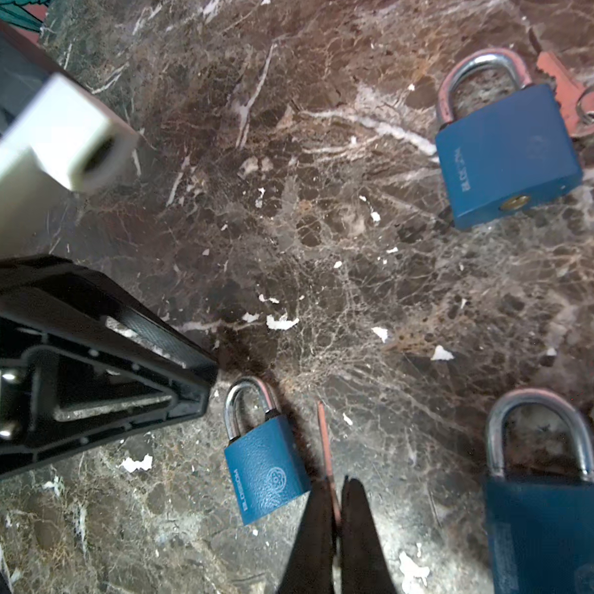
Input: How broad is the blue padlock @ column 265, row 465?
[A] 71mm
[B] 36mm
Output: [B]
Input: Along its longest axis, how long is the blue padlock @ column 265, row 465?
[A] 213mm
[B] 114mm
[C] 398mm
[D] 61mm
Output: [D]
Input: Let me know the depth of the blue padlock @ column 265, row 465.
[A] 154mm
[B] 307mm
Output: [A]
